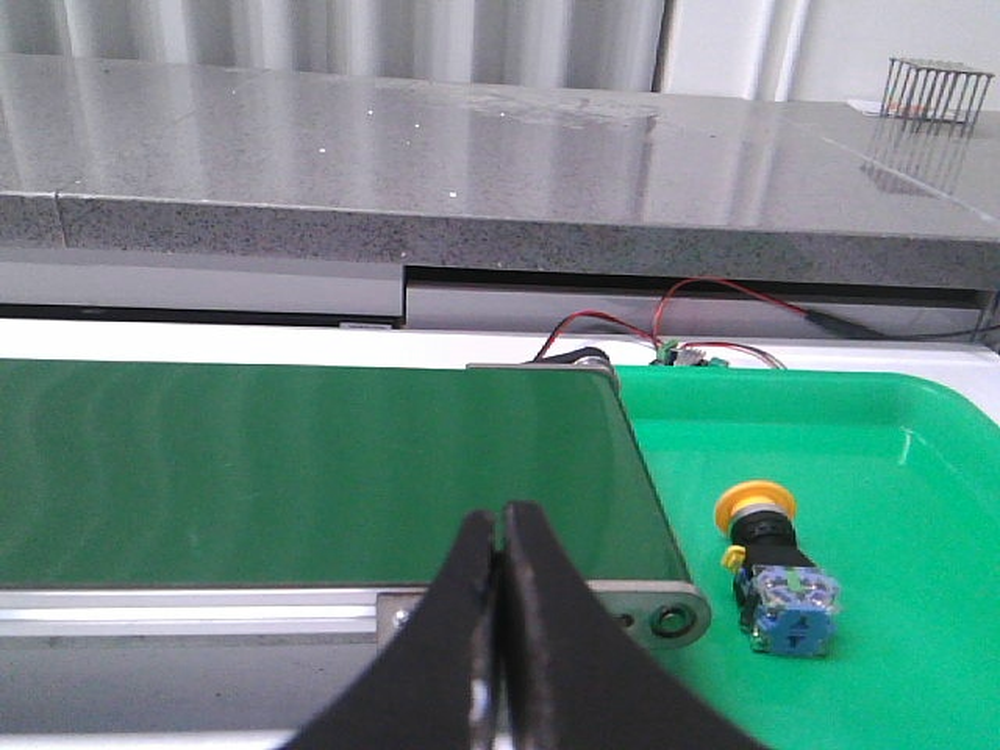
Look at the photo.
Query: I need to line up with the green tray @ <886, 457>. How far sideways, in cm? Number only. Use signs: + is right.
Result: 22.7
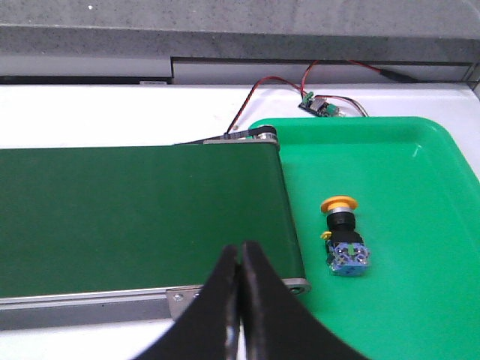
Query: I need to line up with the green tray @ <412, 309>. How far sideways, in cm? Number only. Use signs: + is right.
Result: 16.0
